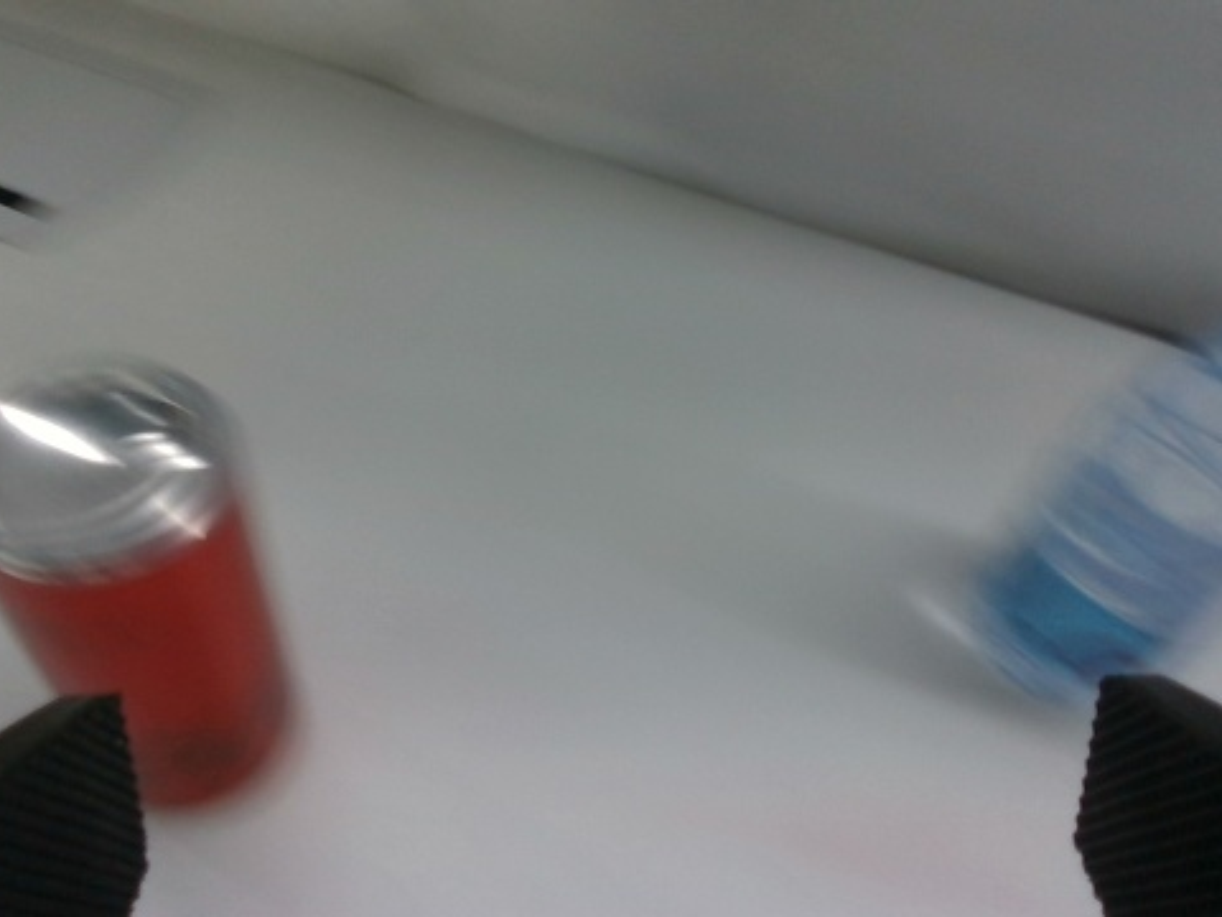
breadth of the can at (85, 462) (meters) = 0.058
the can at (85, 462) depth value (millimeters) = 246
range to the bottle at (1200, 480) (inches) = 12.0
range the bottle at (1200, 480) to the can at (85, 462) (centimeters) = 27.4
